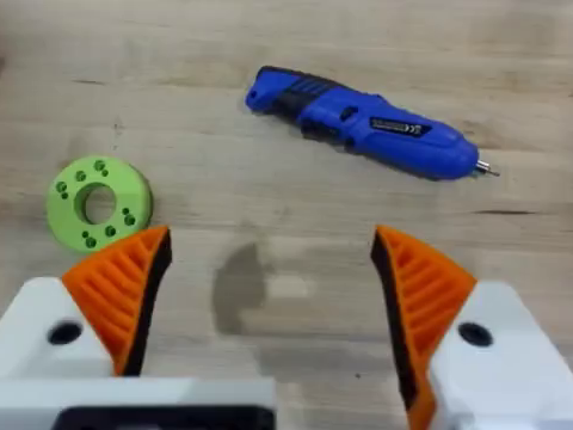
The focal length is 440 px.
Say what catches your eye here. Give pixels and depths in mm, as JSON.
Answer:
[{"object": "blue screwdriver", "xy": [367, 120], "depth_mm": 370}]

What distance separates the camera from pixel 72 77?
1.337 feet

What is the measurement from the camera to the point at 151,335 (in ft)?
1.248

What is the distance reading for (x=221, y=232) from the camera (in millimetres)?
396

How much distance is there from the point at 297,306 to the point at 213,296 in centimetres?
7.6

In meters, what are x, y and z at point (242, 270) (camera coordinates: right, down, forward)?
(-0.040, 0.050, 0.392)

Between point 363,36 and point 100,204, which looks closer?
point 100,204

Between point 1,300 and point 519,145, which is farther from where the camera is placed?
point 519,145

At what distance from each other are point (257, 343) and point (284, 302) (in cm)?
4.3

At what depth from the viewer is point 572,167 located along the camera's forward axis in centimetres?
42.1

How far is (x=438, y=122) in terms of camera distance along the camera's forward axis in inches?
14.91

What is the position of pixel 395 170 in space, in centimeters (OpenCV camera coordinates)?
(10.0, -4.2, 41.2)

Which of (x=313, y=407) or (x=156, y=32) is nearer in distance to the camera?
(x=313, y=407)

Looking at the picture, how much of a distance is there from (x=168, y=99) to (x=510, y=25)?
1.111 feet

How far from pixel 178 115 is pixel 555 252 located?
36.7cm

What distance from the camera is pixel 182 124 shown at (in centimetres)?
40.7

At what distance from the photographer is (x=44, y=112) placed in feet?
1.317

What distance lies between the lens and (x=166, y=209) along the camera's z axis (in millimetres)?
396
